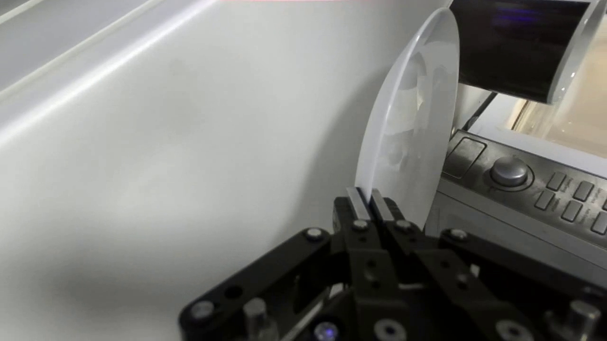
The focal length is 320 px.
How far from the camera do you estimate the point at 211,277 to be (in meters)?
0.211

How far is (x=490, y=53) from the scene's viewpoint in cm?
26.6

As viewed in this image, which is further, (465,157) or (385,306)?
(465,157)

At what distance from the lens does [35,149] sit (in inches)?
4.71

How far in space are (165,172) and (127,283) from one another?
2.52 inches

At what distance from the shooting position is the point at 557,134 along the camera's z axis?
0.664m

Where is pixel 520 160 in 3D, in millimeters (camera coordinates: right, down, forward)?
(230, -10, 336)

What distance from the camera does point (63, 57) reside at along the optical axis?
0.156 m

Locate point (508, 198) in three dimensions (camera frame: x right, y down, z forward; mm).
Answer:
(208, 28, 322)

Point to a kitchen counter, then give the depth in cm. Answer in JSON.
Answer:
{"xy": [189, 142], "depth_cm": 16.2}

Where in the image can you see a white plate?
(408,119)

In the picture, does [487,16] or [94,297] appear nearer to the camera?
[94,297]

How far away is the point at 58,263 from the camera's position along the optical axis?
0.141 metres

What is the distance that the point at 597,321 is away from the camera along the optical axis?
0.083 metres

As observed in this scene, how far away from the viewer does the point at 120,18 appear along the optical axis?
0.172 m

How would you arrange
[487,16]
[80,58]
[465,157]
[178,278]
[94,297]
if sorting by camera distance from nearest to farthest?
[80,58]
[94,297]
[178,278]
[487,16]
[465,157]

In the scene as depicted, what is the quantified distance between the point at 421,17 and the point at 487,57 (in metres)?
0.065

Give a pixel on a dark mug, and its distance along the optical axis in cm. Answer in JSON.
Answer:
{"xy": [517, 47], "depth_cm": 25.2}

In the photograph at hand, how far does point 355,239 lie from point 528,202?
0.283 m

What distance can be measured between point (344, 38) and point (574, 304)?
0.176 metres
